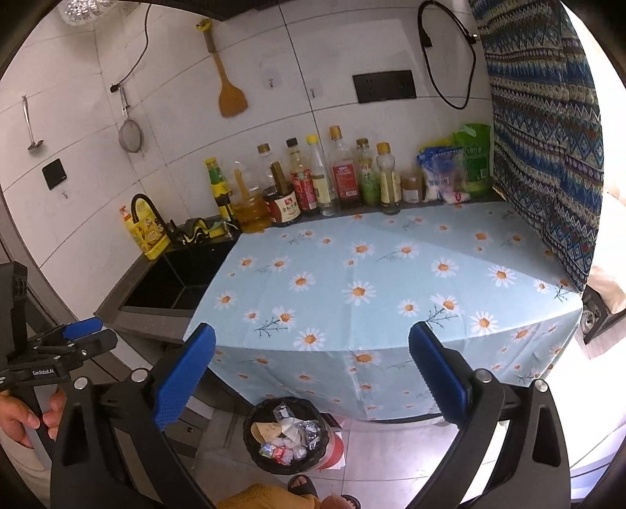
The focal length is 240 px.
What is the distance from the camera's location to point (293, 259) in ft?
2.040

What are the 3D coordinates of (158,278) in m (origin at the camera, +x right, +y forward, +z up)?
(-0.641, 0.872, -0.078)

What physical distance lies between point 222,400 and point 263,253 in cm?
100.1

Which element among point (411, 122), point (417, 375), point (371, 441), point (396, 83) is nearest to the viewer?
point (417, 375)

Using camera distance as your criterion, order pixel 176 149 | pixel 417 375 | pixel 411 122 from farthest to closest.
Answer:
pixel 176 149 > pixel 411 122 > pixel 417 375

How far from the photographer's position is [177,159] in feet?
2.558

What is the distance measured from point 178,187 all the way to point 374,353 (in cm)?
93.7

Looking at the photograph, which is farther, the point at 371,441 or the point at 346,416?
the point at 371,441

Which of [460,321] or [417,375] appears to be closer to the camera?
[460,321]

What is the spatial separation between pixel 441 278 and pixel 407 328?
0.139 metres

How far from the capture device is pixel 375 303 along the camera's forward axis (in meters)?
0.439

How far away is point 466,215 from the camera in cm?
57.4

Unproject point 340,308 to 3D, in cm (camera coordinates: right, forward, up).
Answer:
(5.8, 45.3, -9.2)

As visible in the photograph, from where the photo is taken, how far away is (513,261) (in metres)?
0.399

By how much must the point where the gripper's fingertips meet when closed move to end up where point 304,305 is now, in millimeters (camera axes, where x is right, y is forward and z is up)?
(-12, 352, -56)

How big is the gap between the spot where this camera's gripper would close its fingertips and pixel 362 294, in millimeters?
354

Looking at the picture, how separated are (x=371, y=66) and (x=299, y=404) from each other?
39.91 inches

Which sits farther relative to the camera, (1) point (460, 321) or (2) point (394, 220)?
(2) point (394, 220)

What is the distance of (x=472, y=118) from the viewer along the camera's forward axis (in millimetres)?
533

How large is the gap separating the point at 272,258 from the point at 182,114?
0.626 metres

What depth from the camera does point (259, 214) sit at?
779 millimetres

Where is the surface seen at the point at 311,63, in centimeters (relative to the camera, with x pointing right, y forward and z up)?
(0.3, 52.7, 57.0)

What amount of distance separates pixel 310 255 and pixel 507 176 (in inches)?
26.69

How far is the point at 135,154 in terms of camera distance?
771mm

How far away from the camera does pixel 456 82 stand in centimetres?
46.8

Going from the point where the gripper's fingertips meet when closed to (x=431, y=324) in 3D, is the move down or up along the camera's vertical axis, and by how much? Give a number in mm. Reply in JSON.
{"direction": "down", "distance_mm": 74}

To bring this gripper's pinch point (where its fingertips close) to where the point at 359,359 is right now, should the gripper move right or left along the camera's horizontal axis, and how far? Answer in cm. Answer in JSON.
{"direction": "right", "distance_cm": 8.6}
